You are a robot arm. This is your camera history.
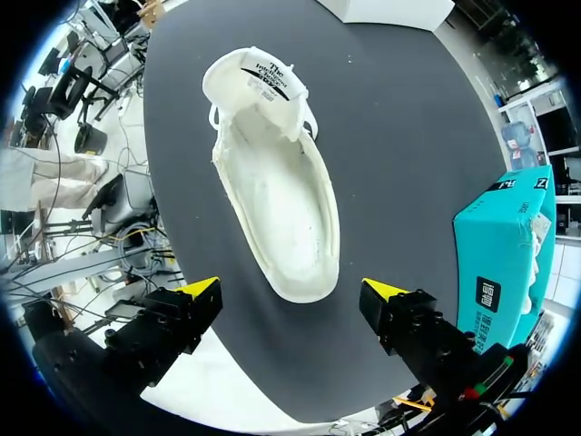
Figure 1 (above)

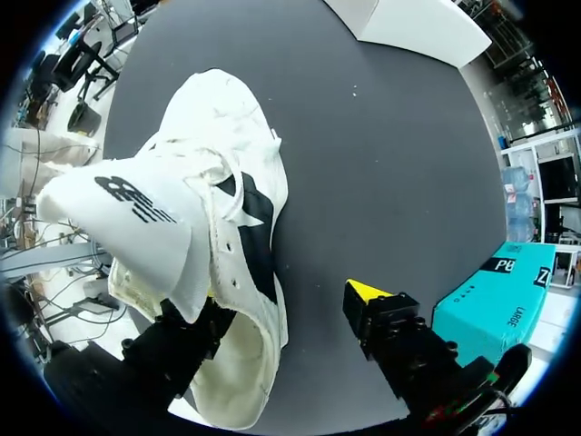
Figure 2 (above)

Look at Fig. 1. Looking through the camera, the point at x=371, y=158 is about 22.7 centimeters away.
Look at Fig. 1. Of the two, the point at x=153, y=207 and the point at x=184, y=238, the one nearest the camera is the point at x=184, y=238.
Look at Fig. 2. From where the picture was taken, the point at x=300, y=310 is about 17.9 centimeters away.
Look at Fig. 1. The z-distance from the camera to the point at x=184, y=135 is 22.8 centimeters.
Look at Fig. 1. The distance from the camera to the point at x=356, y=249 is 23.0 centimeters.
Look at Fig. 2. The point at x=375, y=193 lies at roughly 18.7 centimeters from the camera.
